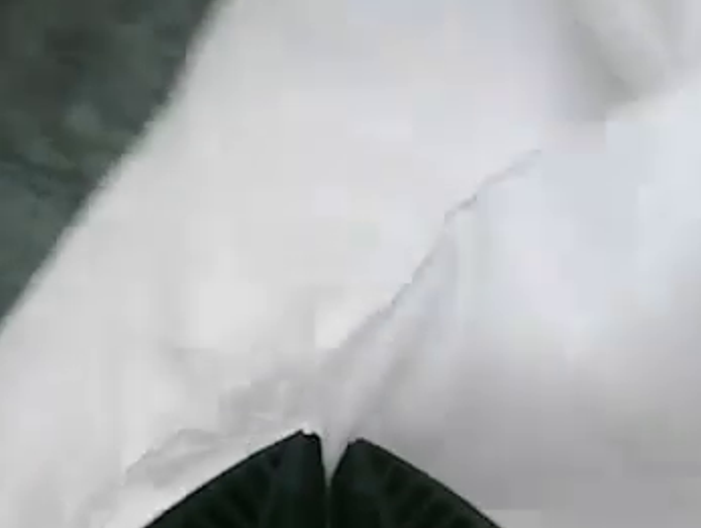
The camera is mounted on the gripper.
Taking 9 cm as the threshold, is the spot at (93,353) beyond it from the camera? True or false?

True.

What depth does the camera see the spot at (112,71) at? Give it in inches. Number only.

6.7

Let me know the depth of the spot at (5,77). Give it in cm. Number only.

17.2

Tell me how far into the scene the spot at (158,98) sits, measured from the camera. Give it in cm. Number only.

17.1

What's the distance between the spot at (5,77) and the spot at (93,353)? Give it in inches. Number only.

2.1

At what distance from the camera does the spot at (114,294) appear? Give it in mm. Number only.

182

